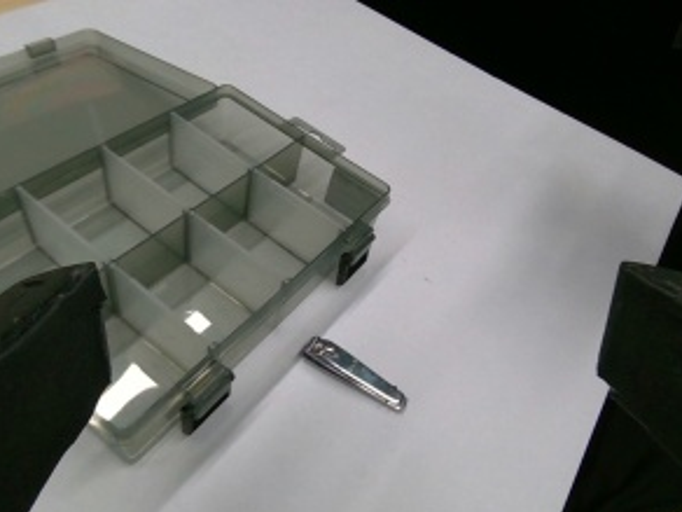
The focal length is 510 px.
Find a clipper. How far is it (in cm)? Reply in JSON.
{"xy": [356, 375], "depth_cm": 25.4}
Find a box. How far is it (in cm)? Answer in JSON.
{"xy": [155, 234], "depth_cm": 23.8}
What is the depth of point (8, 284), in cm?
25.1
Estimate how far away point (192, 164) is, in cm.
31.0
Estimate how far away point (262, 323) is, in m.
0.232
